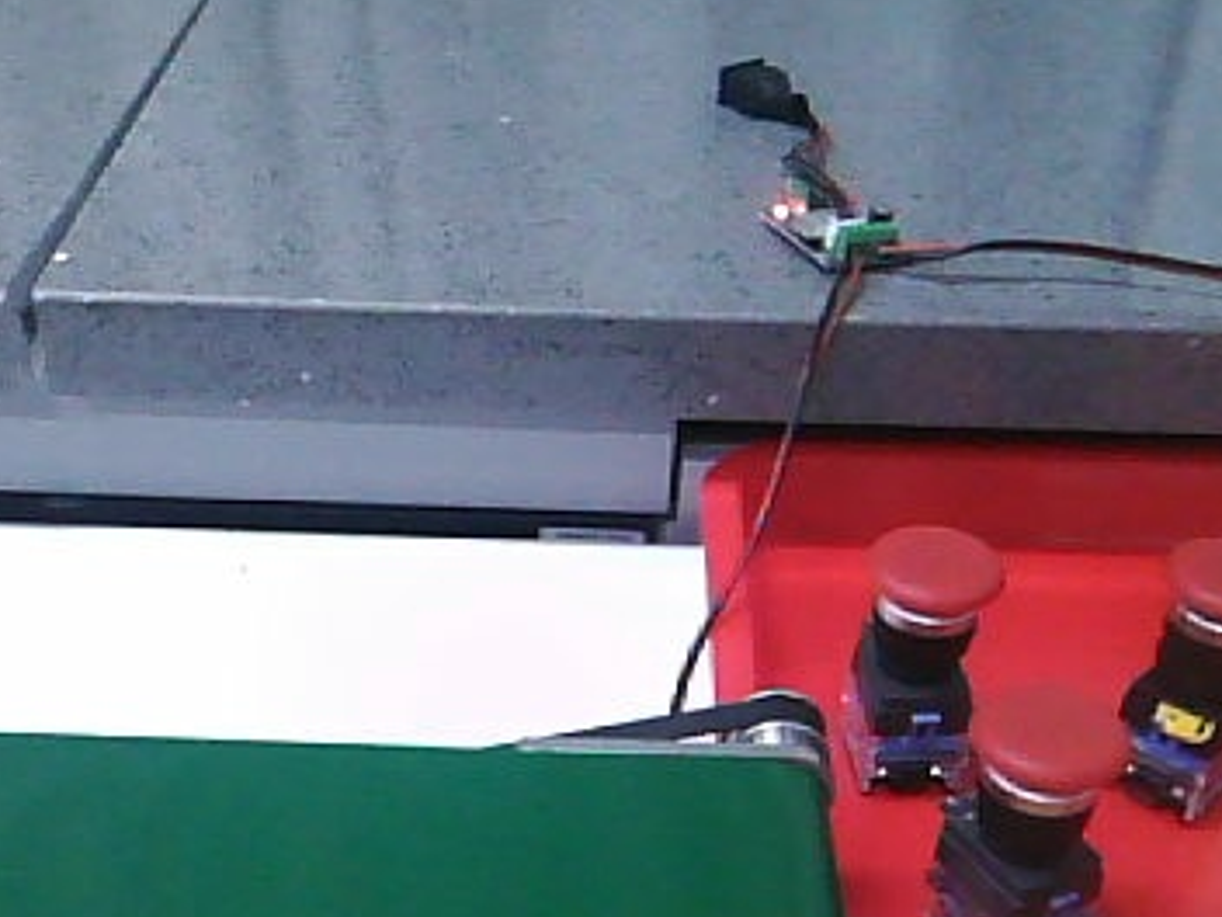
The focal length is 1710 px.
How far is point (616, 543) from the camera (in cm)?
62.4
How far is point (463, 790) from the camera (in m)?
0.417
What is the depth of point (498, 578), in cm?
60.6
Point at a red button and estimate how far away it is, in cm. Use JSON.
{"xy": [932, 567], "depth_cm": 47.3}
